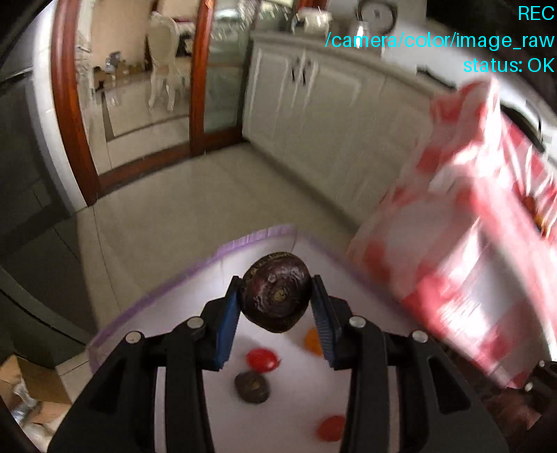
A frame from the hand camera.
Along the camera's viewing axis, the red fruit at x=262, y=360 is 20.4 centimetres out.
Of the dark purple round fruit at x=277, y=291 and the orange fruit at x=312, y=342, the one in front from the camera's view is the dark purple round fruit.
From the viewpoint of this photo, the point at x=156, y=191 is 102.8 centimetres away.
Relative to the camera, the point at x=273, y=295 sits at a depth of 10.6 centimetres.
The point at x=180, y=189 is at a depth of 107.3 centimetres.
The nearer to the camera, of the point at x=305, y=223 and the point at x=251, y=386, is the point at x=251, y=386.
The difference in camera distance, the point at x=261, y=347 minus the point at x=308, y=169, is -83.6 centimetres.
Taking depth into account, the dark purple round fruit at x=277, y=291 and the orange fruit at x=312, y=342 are 17.3 centimetres apart.
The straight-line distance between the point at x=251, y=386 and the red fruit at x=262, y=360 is 3.4 centimetres.
